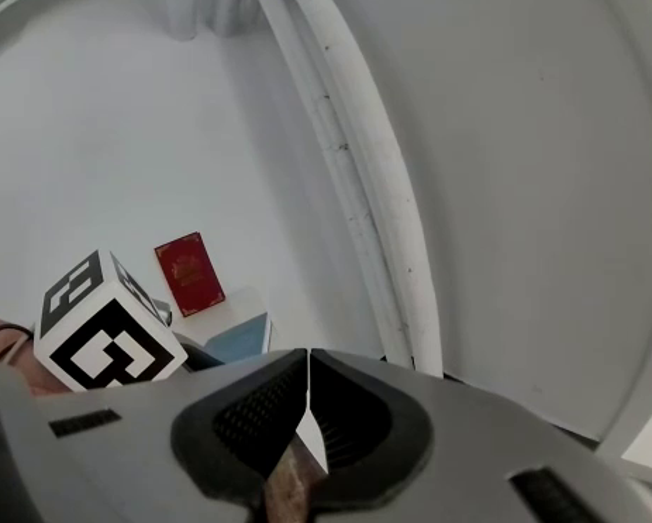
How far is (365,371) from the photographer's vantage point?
0.082 m

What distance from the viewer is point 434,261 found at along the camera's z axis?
688 millimetres

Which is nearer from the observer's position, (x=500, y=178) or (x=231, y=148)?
(x=500, y=178)

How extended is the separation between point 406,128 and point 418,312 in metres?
0.520

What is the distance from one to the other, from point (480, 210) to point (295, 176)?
0.694 m

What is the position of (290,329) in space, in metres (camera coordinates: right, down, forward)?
(-0.149, 0.293, 0.894)

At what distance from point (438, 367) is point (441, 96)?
74.2 centimetres

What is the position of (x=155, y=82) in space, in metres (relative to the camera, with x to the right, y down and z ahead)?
(-0.710, -0.750, 0.560)

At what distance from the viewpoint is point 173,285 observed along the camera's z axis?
0.650 meters

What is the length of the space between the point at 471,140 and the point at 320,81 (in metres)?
0.428

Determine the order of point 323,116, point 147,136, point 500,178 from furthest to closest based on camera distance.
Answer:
point 147,136, point 323,116, point 500,178

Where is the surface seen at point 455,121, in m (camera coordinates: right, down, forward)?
(0.326, -0.337, 0.424)

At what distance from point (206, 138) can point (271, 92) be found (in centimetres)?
37.6

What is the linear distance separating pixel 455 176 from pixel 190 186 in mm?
880

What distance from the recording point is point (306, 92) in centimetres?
53.0

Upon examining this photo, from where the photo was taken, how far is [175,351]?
10.1cm

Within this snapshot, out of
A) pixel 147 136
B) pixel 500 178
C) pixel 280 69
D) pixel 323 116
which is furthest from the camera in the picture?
pixel 280 69

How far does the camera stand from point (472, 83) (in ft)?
1.112

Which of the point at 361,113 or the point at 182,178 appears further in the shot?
the point at 182,178

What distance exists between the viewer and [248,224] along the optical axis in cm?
79.2

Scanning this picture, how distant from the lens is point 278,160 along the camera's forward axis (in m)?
0.822

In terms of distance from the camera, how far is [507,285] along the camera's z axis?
48.7 cm

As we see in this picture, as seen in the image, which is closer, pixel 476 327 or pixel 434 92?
pixel 434 92
